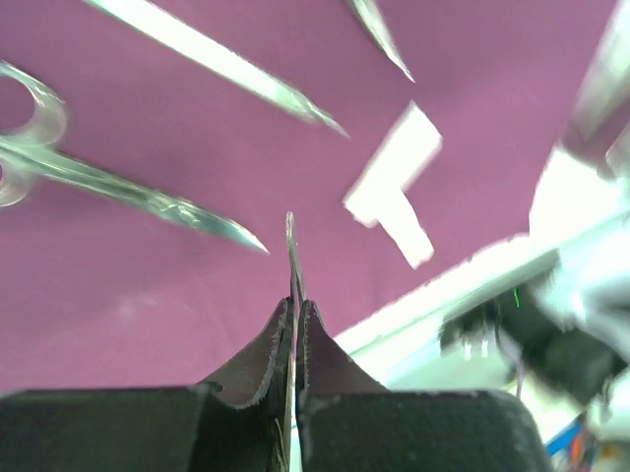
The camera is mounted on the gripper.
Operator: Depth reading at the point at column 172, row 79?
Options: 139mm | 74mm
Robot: 139mm
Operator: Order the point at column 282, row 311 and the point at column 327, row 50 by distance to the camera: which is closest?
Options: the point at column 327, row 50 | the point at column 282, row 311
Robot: the point at column 282, row 311
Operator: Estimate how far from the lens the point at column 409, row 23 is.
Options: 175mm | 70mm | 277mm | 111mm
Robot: 175mm
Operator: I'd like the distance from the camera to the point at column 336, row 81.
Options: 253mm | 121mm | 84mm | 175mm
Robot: 175mm
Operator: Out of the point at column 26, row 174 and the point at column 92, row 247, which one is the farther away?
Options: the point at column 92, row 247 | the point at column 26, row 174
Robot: the point at column 92, row 247
